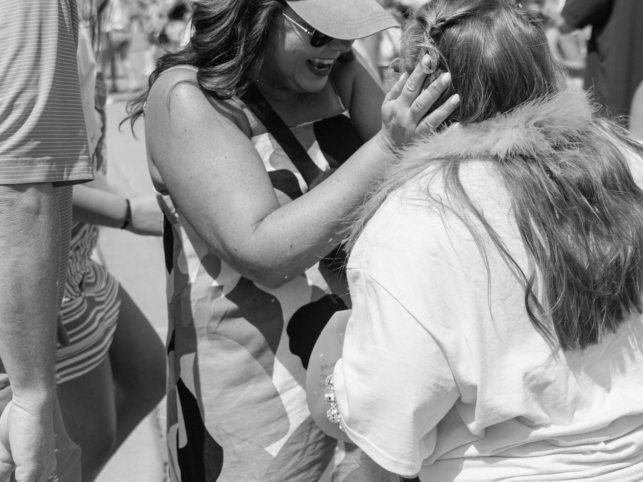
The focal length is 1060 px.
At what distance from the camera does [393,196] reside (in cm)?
156

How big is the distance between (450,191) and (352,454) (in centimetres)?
67

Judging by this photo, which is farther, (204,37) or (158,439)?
(158,439)

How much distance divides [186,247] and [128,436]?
56.0 inches

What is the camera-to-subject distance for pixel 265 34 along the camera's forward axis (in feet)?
6.35

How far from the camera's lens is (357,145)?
216 centimetres

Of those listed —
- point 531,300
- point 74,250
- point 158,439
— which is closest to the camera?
point 531,300

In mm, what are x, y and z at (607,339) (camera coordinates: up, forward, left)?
(-144, 1569, -420)

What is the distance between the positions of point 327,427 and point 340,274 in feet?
1.43

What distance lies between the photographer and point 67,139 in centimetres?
168

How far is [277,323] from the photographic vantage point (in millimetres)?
2008

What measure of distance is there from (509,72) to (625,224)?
295mm

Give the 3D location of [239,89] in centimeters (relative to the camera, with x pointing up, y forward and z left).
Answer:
(28, 194, 15)

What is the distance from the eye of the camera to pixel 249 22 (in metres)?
1.94

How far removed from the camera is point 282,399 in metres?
2.02

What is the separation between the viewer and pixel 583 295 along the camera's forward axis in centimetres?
151

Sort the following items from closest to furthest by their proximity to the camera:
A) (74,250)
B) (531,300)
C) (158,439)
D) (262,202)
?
(531,300) → (262,202) → (74,250) → (158,439)

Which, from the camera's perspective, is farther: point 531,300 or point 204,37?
point 204,37

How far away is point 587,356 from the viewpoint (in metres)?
1.57

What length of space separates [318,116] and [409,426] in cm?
77

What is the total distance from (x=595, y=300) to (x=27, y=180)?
0.87 metres

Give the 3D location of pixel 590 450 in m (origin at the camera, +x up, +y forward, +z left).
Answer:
(-0.31, 1.58, -0.40)

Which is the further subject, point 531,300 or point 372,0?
point 372,0
